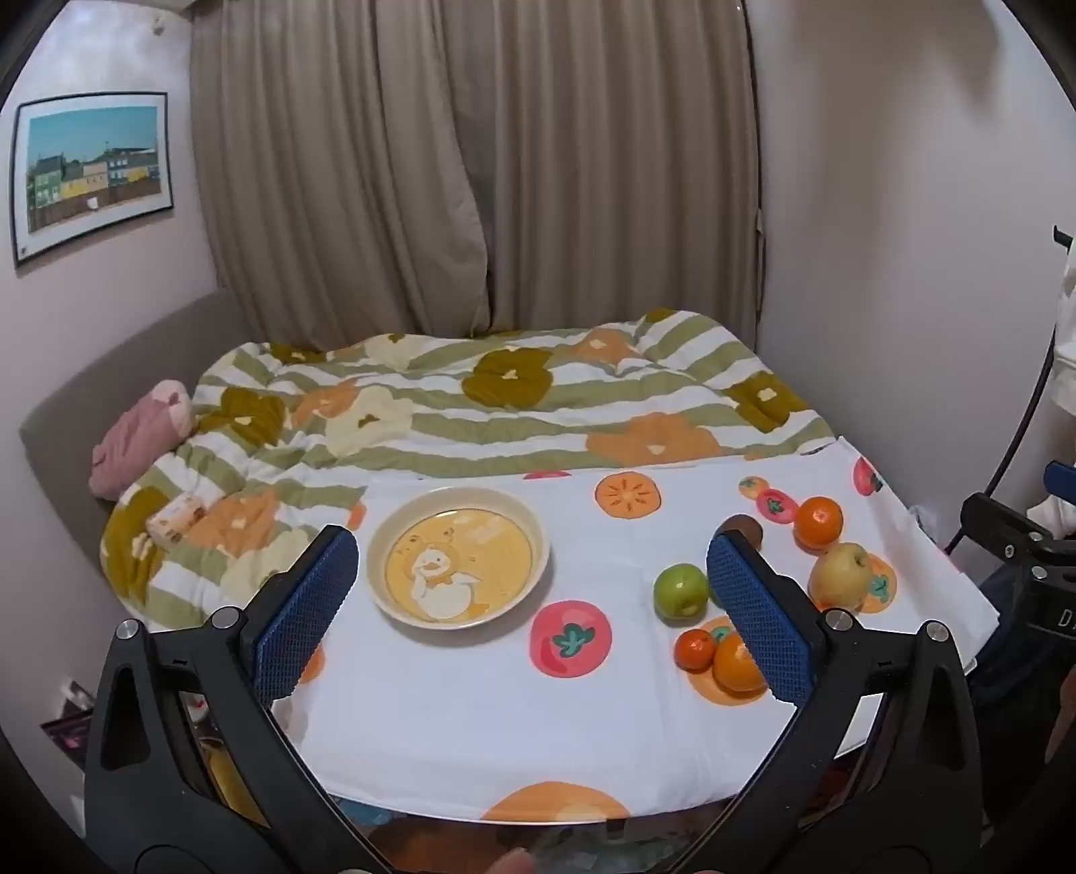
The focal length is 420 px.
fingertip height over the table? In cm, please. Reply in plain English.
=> I'd estimate 25.7 centimetres.
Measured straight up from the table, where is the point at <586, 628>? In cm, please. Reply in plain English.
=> It's 0.0 centimetres up.
